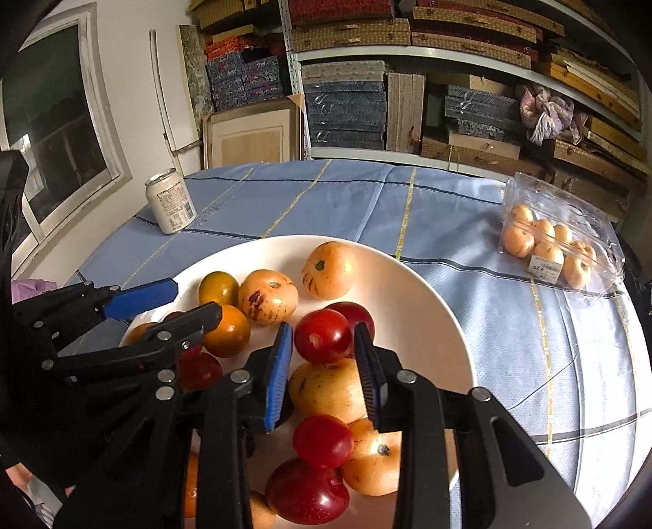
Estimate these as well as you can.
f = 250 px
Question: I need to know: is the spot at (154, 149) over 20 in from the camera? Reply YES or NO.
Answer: YES

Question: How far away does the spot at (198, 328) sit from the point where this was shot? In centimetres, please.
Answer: about 11.8 cm

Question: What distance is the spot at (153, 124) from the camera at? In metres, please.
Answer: about 0.955 m

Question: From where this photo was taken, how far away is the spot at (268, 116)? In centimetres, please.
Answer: about 105.3 cm

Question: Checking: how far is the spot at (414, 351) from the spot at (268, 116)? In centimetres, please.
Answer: about 124.6 cm

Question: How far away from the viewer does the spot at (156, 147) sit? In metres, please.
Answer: about 1.032 m

